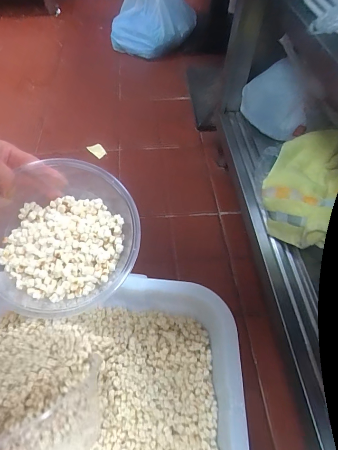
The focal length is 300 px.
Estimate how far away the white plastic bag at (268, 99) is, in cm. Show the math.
Endpoints: (253, 78), (294, 135)
Physical size ≈ 17.7 cm
Size in the image = sqrt((294 - 253)^2 + (135 - 78)^2) = 70 px
Distance from the camera = focal length * physical size / size in the image = 300 * 17.7 / 70 = 75.9 cm
